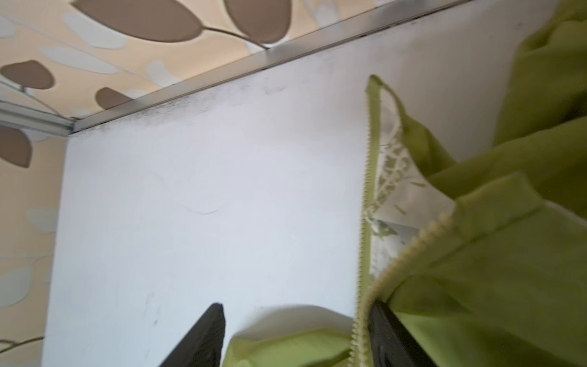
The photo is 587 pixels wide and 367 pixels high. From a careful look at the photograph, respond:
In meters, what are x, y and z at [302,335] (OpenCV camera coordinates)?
(0.008, 0.115, 0.195)

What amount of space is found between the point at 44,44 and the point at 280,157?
31.0 cm

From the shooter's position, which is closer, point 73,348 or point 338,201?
point 338,201

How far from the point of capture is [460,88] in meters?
0.175

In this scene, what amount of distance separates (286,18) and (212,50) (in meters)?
0.105

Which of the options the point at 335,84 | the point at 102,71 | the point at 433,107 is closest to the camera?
the point at 433,107

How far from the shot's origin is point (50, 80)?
362 mm

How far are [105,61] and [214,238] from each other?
26.5cm

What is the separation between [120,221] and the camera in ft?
1.206

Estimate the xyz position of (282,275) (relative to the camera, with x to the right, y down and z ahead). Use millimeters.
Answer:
(-10, 82, 228)

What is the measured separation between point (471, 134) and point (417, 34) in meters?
0.089

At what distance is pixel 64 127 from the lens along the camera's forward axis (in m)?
0.510

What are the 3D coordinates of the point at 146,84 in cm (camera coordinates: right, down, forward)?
(-22.5, -14.3, 36.8)

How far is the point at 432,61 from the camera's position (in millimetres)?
185

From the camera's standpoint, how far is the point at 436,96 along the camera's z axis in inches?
7.15

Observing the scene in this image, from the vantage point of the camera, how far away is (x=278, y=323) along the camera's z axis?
225 mm

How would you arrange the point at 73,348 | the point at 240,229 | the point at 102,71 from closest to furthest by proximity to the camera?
the point at 240,229 < the point at 102,71 < the point at 73,348

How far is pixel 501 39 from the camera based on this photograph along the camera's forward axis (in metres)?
0.166

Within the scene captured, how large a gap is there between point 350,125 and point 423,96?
0.194ft

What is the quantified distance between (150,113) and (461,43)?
388 mm

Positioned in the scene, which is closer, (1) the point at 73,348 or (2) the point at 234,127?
(2) the point at 234,127

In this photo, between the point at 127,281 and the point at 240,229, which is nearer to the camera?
the point at 240,229

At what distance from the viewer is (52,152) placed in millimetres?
516
